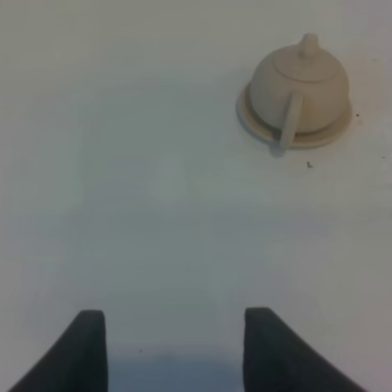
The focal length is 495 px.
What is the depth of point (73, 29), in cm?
58.5
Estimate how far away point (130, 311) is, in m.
0.373
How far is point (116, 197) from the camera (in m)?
0.436
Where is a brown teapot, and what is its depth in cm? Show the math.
Location: (300, 82)
Opposite edges: (261, 60), (334, 141)
Apparent span = √((334 - 261)² + (141 - 60)²) = 109 px
Physical span ≈ 9.9 cm
Depth = focal length × physical span / apparent span = 495 × 9.9 / 109 = 45.0 cm
